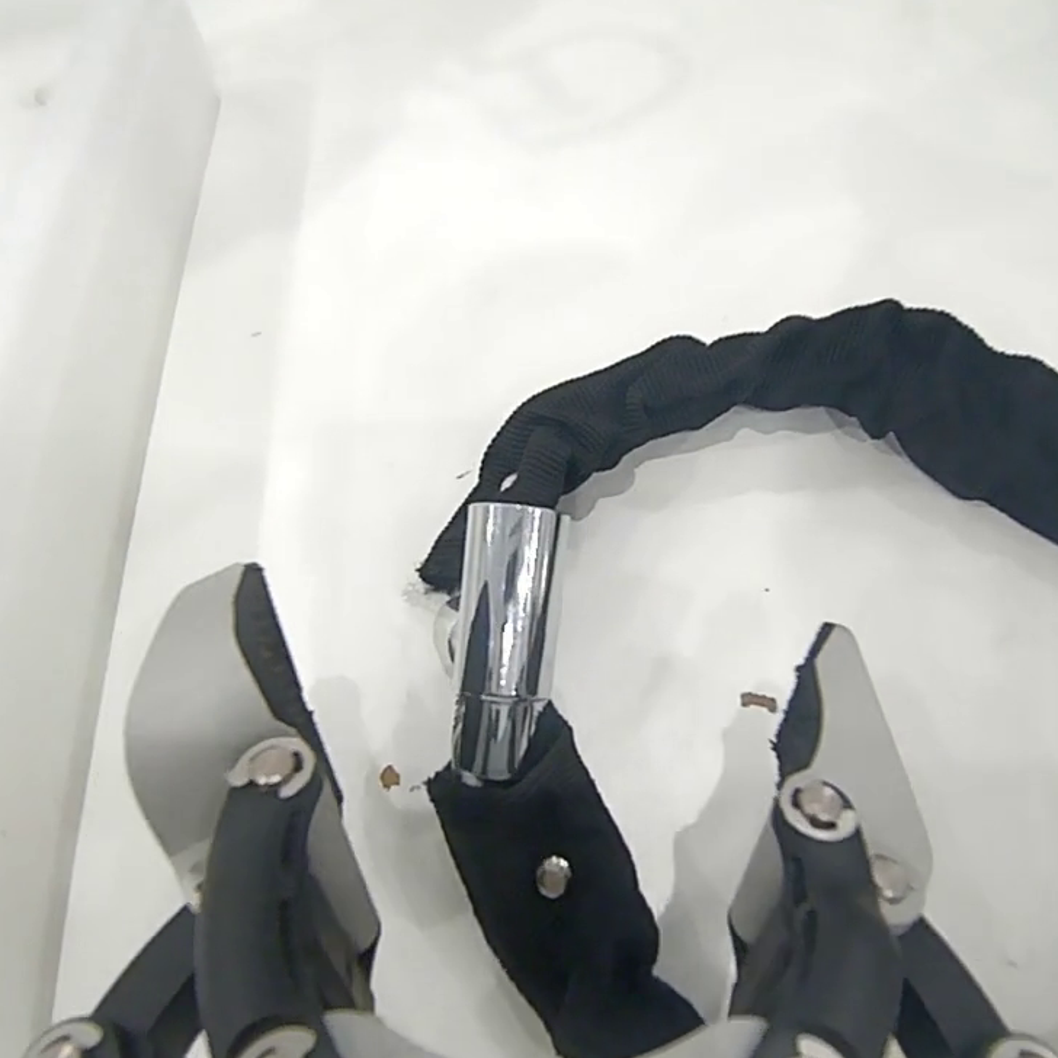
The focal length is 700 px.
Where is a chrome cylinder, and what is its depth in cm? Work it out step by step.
Position in the image: (506, 592)
Edges: (495, 780), (510, 503)
Size in the image = sqrt((510 - 495)^2 + (780 - 503)^2) = 277 px
Physical size ≈ 4.9 cm
Distance from the camera = focal length * physical size / size in the image = 700 * 4.9 / 277 = 12.4 cm
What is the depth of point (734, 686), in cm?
15.3
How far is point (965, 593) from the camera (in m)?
0.16
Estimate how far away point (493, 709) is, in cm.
12.1
